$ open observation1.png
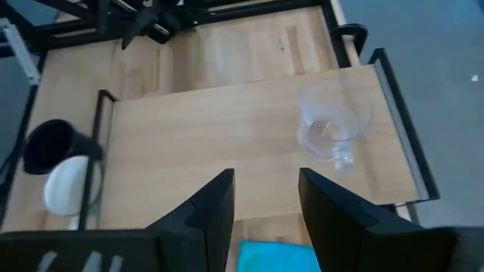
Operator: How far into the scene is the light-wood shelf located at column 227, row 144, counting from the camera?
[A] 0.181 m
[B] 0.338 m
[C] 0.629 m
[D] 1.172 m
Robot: B
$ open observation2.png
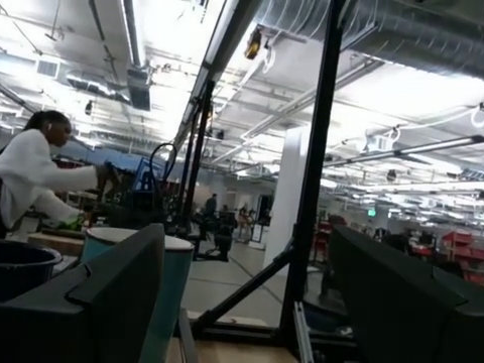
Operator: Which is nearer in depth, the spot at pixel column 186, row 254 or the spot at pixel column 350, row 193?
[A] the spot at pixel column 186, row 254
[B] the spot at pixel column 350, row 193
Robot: A
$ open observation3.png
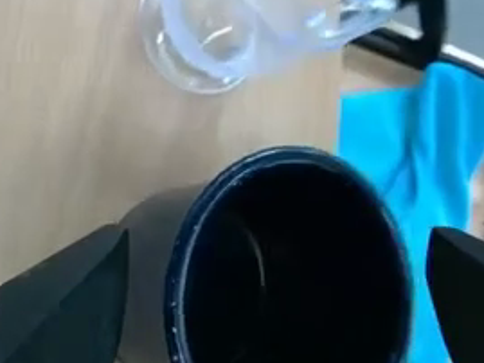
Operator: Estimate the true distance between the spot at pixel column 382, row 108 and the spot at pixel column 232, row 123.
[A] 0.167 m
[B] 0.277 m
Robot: B
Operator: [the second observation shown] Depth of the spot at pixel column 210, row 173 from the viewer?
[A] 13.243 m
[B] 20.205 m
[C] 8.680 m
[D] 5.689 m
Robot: D
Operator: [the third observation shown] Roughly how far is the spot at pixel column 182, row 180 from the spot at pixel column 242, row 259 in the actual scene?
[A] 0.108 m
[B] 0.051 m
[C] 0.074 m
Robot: B
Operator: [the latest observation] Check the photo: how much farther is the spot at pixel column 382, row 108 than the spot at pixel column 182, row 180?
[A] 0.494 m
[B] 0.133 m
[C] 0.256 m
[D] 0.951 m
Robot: C
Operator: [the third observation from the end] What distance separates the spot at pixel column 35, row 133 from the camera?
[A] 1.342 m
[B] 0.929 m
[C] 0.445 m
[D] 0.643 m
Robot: C
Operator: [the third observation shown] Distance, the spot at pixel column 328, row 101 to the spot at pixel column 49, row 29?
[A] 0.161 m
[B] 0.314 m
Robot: A
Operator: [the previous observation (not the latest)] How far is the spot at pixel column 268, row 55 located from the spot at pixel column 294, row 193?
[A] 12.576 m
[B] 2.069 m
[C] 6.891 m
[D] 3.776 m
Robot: B
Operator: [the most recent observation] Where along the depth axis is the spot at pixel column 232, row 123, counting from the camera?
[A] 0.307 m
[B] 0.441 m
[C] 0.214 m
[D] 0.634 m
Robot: A
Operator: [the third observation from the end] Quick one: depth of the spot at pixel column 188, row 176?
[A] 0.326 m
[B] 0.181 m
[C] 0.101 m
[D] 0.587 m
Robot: A
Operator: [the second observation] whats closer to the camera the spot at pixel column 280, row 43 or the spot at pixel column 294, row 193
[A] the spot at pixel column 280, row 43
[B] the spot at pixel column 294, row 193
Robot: A
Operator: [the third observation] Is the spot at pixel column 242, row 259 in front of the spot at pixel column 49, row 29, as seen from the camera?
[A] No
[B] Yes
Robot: A
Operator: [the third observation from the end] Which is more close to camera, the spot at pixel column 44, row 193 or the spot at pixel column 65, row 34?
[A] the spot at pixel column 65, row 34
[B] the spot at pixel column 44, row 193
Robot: B
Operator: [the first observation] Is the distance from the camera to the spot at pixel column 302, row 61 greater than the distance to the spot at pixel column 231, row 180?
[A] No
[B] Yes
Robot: B
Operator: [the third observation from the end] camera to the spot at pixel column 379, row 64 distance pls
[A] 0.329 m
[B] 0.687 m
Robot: A
